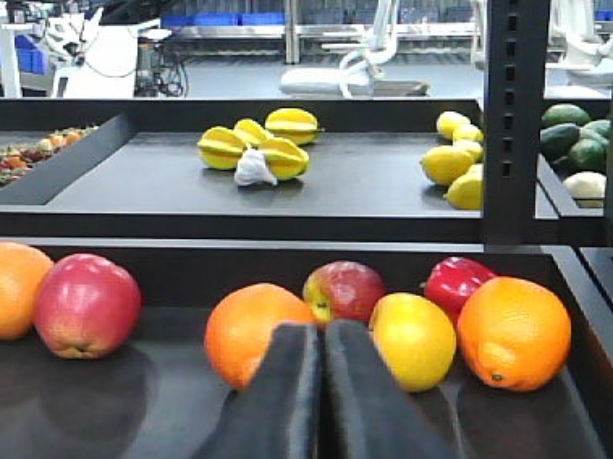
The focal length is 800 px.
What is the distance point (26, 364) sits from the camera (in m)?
0.751

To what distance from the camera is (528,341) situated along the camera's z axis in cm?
64.7

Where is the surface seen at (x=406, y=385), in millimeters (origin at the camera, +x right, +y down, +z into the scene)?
(82, 127, 660)

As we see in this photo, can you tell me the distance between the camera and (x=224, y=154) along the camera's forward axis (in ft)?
4.384

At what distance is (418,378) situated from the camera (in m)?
0.657

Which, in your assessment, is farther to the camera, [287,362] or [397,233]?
[397,233]

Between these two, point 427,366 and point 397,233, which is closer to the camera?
point 427,366

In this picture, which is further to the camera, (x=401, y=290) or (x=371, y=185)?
(x=371, y=185)

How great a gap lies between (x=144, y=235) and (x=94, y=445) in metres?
0.354

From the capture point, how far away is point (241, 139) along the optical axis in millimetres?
1354

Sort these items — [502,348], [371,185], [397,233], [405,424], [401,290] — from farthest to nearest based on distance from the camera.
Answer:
1. [371,185]
2. [397,233]
3. [401,290]
4. [502,348]
5. [405,424]

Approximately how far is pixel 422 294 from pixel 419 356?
181 millimetres

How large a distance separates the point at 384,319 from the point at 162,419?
0.196 meters

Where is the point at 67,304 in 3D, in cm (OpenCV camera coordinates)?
(-21.1, 6.6, 71.6)

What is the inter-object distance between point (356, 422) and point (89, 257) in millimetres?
694

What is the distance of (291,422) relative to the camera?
0.289 feet

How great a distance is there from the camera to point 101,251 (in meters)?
0.847

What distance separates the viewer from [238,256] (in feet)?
2.737

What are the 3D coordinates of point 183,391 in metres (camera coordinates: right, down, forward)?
(-0.105, 0.139, 0.697)

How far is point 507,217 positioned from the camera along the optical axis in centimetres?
82.2

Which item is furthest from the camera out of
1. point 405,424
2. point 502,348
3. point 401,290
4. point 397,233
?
point 397,233

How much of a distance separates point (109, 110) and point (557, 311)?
3.867 ft

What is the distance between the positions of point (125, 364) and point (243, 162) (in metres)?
0.559
